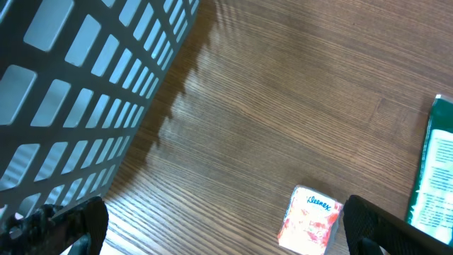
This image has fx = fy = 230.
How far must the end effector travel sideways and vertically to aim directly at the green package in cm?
Right: 23.8 cm, down: 13.3 cm
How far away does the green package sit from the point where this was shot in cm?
26.7 cm
